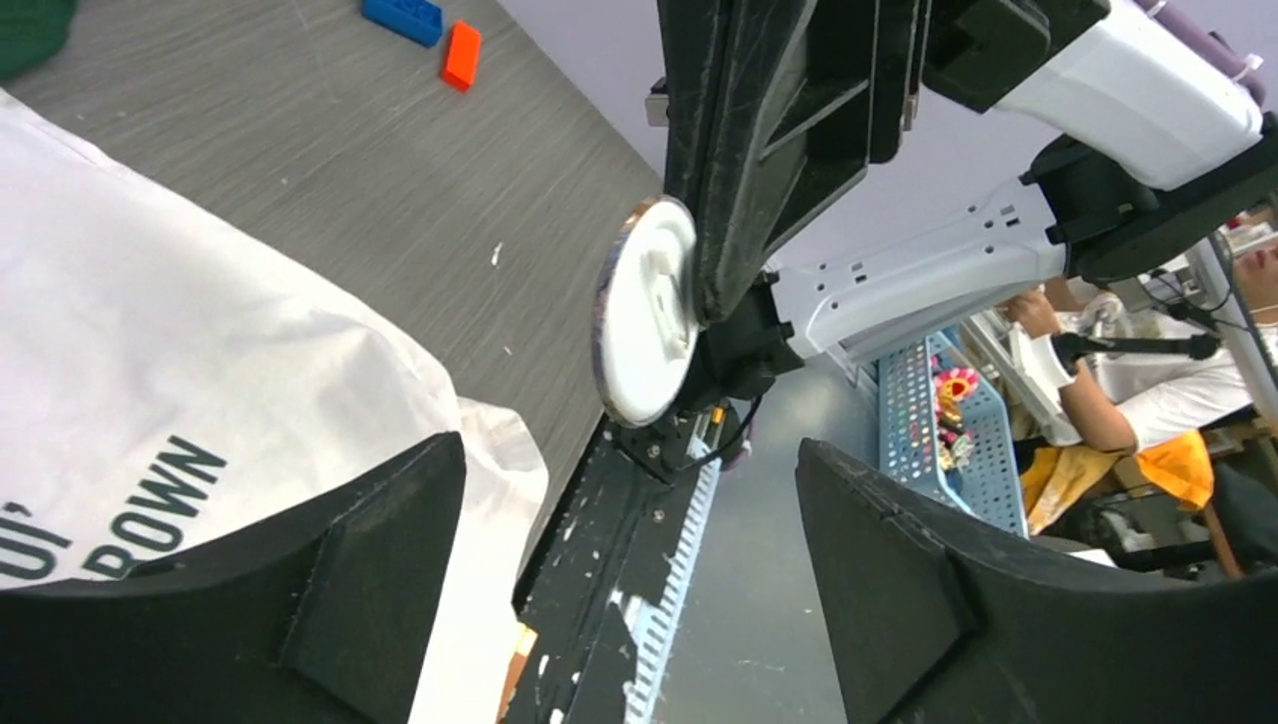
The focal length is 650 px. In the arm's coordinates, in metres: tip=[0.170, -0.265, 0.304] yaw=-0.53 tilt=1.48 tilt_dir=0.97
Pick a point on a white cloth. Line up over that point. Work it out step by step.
White cloth: at (184, 347)
Spot straight below the gripper: (284, 639)
Gap right in the image ~ -0.094 m
Gap up in the image ~ 0.140 m
Image right, in the arm's axes = (cos(yaw), sin(yaw)) = (cos(-0.53), sin(-0.53)) = (0.863, -0.506)
Image up, in the arm's axes = (-sin(yaw), cos(yaw)) = (0.506, 0.863)
Move = gap right * image right + gap up * image up = -0.094 * (0.863, -0.506) + 0.140 * (0.506, 0.863) = (-0.010, 0.168) m
Target = tip + move = (0.170, -0.265) + (-0.010, 0.168) = (0.160, -0.097) m
Distance to move = sqrt((-0.010)**2 + 0.168**2) = 0.168 m
Lined up before moving (within 0.02 m)? 0.168 >= 0.02, so no
